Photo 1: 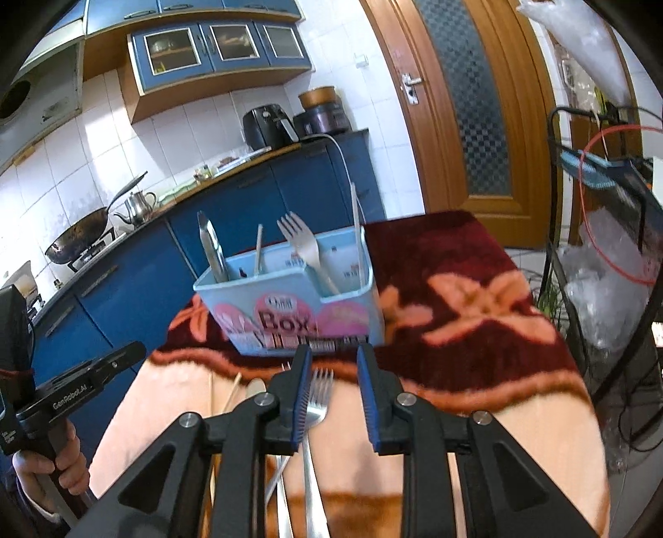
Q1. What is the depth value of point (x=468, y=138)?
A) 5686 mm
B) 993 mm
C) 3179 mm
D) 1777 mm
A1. B

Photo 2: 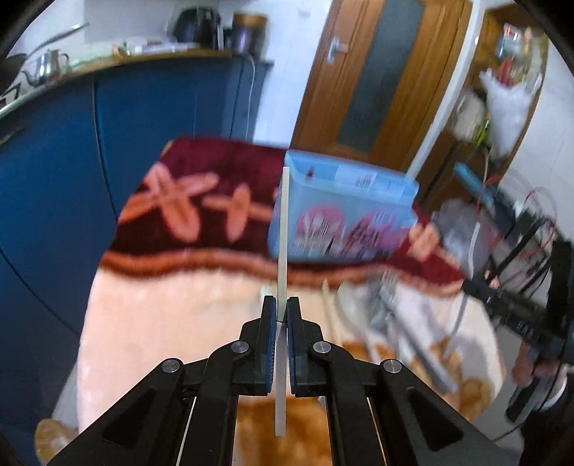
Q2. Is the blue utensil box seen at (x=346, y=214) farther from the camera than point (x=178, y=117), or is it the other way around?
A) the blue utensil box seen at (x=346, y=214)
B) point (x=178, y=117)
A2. B

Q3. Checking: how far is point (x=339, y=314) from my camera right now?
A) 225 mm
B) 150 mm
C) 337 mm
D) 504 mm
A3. A

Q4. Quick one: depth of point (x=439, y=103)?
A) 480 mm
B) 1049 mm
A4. B

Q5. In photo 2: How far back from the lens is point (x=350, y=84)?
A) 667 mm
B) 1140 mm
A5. B

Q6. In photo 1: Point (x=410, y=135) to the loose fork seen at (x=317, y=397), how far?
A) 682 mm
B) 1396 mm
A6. B

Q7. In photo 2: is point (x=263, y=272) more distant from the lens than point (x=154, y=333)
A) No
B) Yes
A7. B

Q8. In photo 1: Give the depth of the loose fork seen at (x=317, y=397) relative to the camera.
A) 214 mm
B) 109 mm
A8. A

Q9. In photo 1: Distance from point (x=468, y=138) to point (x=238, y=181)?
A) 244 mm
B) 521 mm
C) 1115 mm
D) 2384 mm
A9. C

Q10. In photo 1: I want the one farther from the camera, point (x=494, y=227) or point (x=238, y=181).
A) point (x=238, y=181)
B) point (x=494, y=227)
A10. B

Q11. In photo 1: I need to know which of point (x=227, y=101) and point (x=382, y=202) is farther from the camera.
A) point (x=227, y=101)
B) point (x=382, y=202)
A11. B

